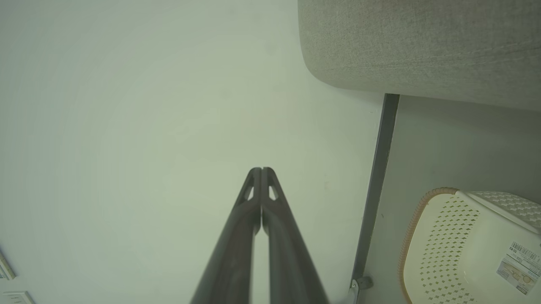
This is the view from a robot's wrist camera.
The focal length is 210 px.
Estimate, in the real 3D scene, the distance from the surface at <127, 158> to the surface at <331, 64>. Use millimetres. 534 mm
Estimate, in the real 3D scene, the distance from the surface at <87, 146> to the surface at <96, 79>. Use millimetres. 168 mm
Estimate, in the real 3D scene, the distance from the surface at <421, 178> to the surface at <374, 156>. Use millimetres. 149 mm
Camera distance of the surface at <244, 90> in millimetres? 526 mm
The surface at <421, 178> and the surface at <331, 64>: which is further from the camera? the surface at <421, 178>
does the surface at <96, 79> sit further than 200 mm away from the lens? yes
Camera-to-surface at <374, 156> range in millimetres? 673 mm
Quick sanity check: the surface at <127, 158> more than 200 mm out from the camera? yes
